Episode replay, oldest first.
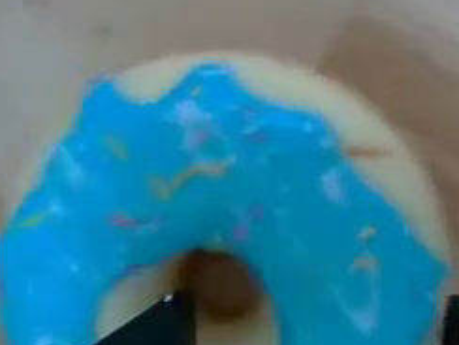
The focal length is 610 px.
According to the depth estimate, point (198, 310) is 0.113 meters from the camera.
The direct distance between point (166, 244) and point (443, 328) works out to 0.049 meters.
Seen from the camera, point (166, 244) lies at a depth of 0.101 meters.
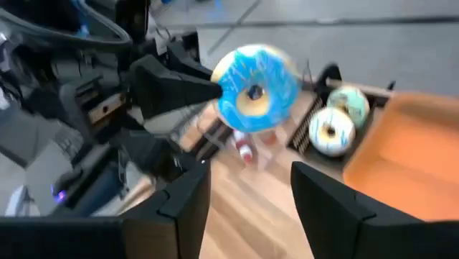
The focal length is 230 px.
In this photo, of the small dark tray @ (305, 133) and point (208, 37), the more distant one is point (208, 37).
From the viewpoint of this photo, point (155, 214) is 0.060 meters away.
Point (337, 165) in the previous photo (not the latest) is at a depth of 0.093 meters.
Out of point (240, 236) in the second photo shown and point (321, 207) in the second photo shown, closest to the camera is point (321, 207) in the second photo shown.
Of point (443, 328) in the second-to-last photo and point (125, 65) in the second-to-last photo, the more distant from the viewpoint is point (125, 65) in the second-to-last photo.
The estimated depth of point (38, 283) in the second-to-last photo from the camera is 0.105 meters.
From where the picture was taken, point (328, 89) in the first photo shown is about 0.096 meters away.
